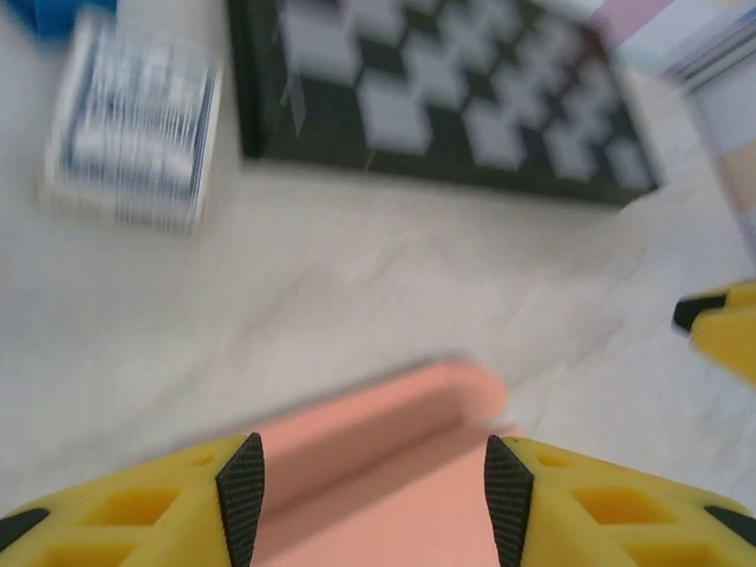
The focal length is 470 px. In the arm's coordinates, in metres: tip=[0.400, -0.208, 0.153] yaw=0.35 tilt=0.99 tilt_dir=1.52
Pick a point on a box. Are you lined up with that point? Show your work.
Box: pixel (378, 473)
Spot straight below the gripper: (217, 479)
Gap right in the picture ≈ 0.073 m
Gap up in the picture ≈ 0.003 m
Picture right, in the arm's axes = (cos(yaw), sin(yaw)) = (cos(0.35), sin(0.35)) = (0.939, 0.343)
Picture up, in the arm's axes = (-sin(yaw), cos(yaw)) = (-0.343, 0.939)
Move = gap right × picture right + gap up × picture up = 0.073 × (0.939, 0.343) + 0.003 × (-0.343, 0.939) = (0.068, 0.028) m
Target = tip + move = (0.400, -0.208) + (0.068, 0.028) = (0.468, -0.180) m
Length of the move = √(0.068² + 0.028²) = 0.074 m
Lined up (within 0.02 m)? 0.074 ≥ 0.02, so no
